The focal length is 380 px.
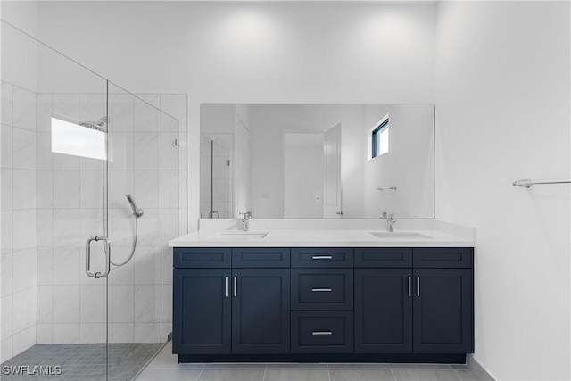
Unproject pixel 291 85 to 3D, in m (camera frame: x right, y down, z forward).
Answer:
(0.05, -0.88, 3.14)

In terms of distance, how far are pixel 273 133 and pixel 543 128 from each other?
190 cm

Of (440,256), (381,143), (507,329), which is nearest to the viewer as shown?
(507,329)

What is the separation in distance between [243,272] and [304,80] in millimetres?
1649

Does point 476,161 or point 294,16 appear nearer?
point 476,161

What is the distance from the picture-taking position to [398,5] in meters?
3.11

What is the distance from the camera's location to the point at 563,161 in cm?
166

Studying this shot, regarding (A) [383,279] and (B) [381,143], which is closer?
(A) [383,279]

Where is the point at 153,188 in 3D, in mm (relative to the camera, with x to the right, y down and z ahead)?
(-986, -13, 2811)

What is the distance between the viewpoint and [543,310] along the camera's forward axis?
179cm

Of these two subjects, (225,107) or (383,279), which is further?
(225,107)

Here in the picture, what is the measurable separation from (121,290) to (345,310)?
146 cm

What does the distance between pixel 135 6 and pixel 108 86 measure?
1.34 meters

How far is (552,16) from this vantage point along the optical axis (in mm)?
1737

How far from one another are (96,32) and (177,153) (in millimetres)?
1210

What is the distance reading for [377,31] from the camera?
3.12 meters

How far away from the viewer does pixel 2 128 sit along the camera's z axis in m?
1.37

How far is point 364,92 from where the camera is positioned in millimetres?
3135

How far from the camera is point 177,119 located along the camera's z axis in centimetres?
312

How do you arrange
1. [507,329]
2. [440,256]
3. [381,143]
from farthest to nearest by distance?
[381,143], [440,256], [507,329]

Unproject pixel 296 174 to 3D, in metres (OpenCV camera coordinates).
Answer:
(0.09, -0.13, 3.14)

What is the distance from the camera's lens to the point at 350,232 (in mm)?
3016

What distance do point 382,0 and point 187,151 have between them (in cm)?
201
